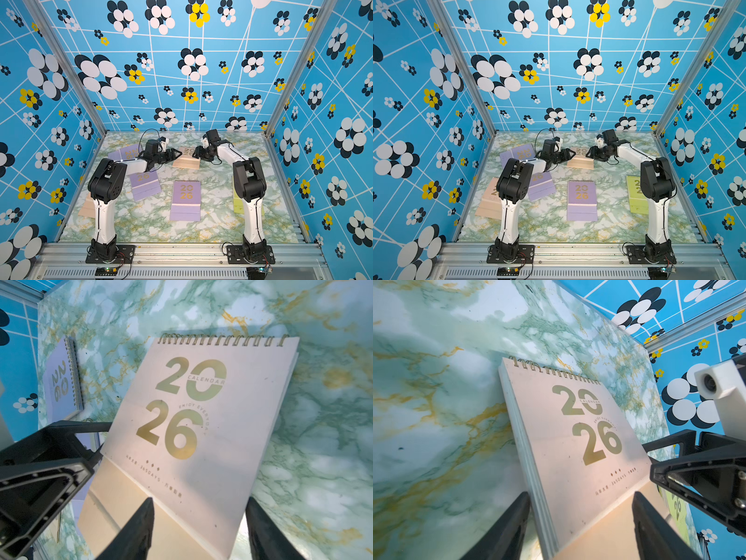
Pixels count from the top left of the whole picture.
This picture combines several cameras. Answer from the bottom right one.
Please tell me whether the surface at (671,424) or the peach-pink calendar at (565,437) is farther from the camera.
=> surface at (671,424)
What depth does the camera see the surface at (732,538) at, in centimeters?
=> 50.2
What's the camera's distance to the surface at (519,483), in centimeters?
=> 14.3
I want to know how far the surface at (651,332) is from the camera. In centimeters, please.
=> 52.7
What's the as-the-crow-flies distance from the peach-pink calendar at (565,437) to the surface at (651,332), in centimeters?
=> 60.4
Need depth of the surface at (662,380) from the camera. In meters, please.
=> 0.609
